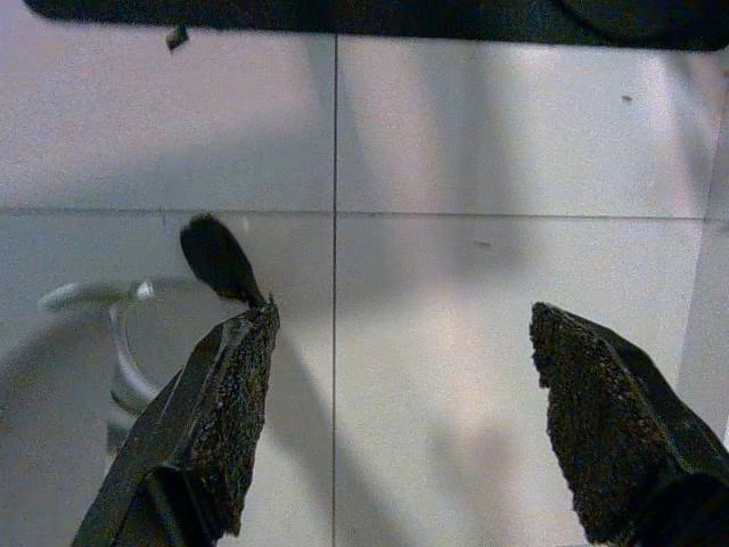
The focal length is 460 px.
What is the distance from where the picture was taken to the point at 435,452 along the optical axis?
760 mm

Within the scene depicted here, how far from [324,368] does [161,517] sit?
2.203 ft

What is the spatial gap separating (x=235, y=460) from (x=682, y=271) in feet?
2.77

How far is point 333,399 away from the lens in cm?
73.4

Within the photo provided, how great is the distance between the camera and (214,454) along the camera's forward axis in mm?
74

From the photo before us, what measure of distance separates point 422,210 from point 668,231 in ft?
1.29

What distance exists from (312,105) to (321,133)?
0.137 feet

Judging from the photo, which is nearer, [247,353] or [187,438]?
[187,438]

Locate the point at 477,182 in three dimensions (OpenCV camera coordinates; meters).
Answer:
(0.169, -0.126, 0.694)

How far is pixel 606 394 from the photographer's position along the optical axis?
8.3cm

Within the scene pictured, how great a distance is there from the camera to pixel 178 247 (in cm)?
65.8

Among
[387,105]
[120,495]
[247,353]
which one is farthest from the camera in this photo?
[387,105]

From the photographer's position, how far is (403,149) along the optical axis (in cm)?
69.2

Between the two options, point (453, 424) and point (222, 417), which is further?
point (453, 424)

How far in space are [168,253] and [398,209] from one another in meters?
0.35

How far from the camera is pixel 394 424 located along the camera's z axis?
754mm

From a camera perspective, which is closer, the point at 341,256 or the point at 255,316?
the point at 255,316

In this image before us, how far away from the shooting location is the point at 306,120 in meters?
0.67

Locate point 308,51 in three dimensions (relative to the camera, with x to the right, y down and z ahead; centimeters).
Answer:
(-8.1, -30.2, 64.9)

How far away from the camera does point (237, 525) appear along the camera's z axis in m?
0.08

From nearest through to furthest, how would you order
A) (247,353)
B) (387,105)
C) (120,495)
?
(120,495) → (247,353) → (387,105)

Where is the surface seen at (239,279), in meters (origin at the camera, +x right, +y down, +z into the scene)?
(-0.178, 0.019, 0.654)
